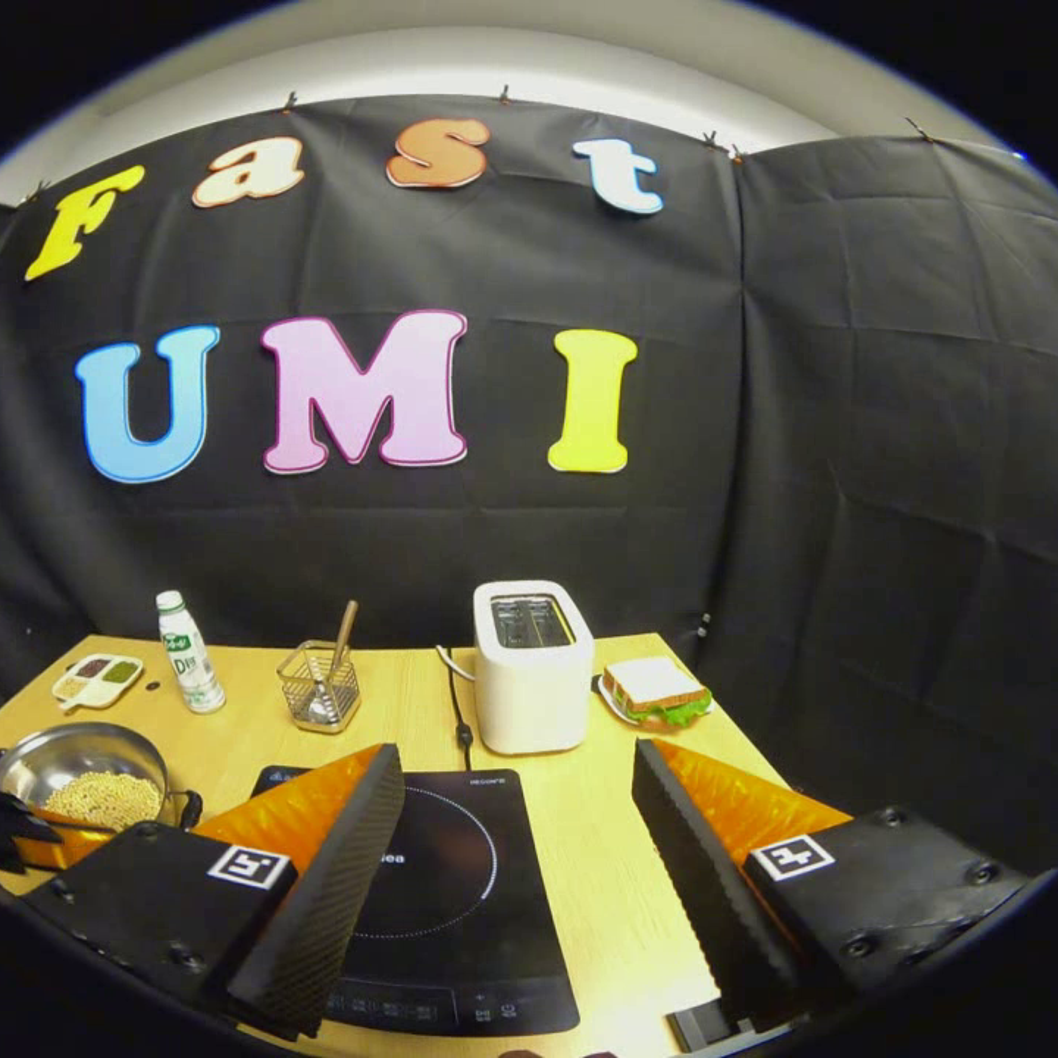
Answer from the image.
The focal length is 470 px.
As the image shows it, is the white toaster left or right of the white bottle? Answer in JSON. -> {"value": "right"}
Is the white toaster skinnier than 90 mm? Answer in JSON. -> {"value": false}
